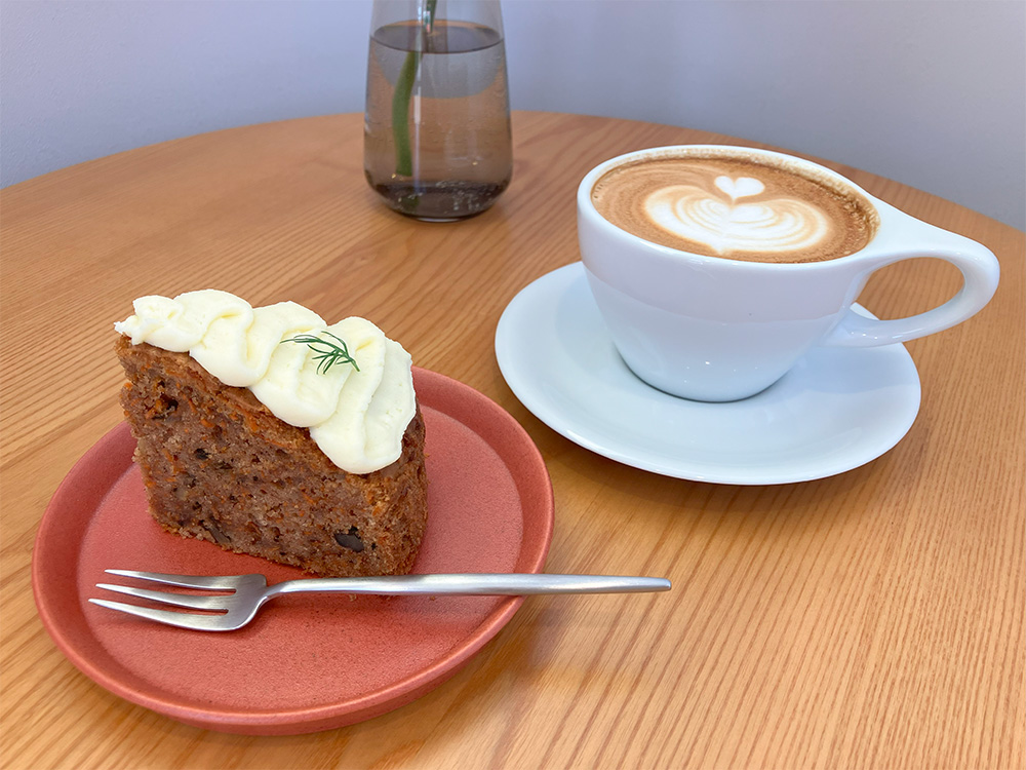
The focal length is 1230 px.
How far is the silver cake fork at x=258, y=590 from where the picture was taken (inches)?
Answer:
About 13.8 inches from the camera.
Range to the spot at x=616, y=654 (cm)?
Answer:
Close to 34.9 centimeters.
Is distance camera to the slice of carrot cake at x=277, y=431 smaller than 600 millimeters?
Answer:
yes
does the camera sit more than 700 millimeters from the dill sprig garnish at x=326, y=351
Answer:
no
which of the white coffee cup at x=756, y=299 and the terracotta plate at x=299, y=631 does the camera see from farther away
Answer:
The white coffee cup sits farther back.
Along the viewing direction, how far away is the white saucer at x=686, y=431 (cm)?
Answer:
I'd estimate 42.7 centimeters.
